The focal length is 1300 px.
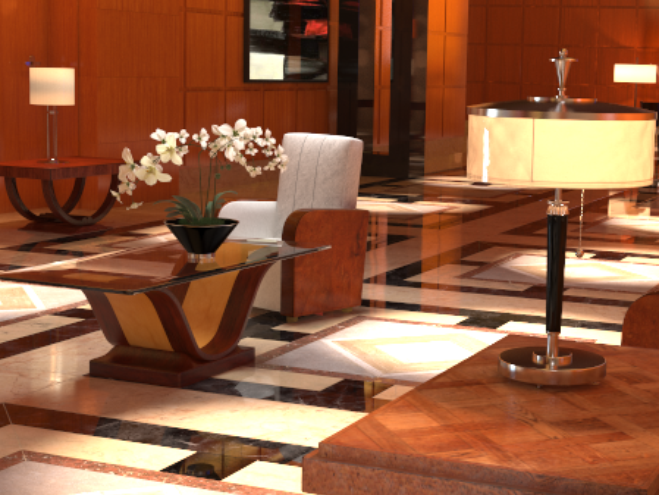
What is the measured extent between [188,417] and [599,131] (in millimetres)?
2633

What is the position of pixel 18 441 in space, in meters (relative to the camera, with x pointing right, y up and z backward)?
(-1.10, -0.69, -4.76)

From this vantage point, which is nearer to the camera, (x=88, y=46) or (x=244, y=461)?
(x=244, y=461)

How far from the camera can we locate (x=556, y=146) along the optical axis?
2887mm

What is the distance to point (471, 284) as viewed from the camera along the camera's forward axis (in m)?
8.21

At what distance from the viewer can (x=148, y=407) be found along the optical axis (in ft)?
17.1

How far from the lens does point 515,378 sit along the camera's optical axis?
3.10 meters

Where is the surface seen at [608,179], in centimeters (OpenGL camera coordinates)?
(63, 15, -291)

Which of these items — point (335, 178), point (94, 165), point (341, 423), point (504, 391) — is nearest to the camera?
point (504, 391)

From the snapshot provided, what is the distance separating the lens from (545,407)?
9.57 ft

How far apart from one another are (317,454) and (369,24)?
13.8m

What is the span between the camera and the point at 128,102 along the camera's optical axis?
12.2m

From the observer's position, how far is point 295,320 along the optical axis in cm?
691

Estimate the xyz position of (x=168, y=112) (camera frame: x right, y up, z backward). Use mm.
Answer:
(-1557, 1313, -12800)

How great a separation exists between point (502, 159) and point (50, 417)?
106 inches

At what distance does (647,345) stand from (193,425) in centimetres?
172

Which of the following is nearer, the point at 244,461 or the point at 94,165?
the point at 244,461

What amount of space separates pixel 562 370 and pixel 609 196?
1140cm

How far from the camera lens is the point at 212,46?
45.0 feet

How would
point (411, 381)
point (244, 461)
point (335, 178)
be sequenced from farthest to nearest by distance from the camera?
1. point (335, 178)
2. point (411, 381)
3. point (244, 461)

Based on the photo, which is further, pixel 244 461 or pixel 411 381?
pixel 411 381

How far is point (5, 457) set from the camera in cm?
457

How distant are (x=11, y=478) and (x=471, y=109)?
7.12 ft
